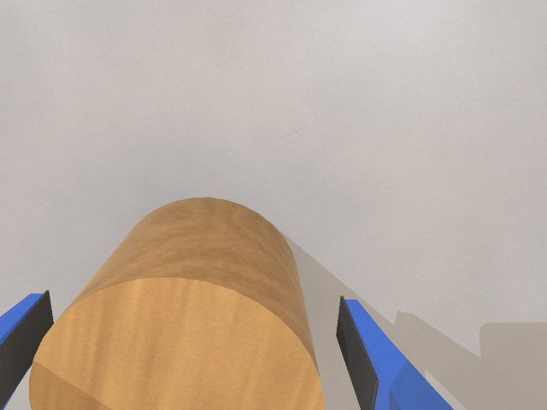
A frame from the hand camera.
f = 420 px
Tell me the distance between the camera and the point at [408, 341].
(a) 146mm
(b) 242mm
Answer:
a
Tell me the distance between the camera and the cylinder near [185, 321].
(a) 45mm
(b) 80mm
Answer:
b
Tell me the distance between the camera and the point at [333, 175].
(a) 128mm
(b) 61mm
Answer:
a
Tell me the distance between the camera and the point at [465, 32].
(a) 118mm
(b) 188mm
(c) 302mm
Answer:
a
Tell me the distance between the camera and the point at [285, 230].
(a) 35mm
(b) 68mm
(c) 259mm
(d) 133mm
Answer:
d
